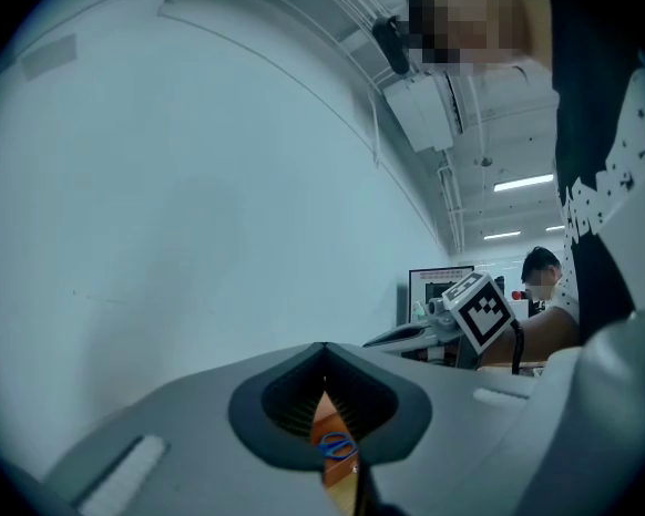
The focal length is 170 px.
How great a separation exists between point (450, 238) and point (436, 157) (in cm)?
281.6

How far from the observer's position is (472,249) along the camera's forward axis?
13.945 ft

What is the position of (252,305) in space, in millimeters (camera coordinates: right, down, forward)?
(-193, 129, 430)

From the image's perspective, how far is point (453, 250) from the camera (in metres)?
4.454

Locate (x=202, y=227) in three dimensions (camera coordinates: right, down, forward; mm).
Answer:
(-298, -76, 361)

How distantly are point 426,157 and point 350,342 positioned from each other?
2.962 m

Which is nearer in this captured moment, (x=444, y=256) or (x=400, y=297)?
(x=400, y=297)

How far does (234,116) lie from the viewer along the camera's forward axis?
43.1 centimetres

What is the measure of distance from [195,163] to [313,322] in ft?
2.019

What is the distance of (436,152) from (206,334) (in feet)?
10.590

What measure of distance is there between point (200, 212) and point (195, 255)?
110 mm

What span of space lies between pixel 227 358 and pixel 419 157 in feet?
10.639

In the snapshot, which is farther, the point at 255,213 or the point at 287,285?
the point at 287,285

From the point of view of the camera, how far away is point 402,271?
1259mm

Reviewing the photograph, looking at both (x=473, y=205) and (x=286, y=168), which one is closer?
(x=286, y=168)

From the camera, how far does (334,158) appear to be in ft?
2.584

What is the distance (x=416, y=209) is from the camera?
1875mm

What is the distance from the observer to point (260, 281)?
0.459m

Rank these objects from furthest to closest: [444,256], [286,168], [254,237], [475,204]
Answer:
[444,256] → [475,204] → [286,168] → [254,237]

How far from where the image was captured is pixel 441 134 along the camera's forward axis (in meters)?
1.419

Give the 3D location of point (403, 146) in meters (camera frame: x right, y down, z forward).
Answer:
(1.190, -1.639, 2.052)

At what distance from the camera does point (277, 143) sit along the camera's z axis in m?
0.553

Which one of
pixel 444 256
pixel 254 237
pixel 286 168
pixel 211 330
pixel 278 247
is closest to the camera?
pixel 211 330
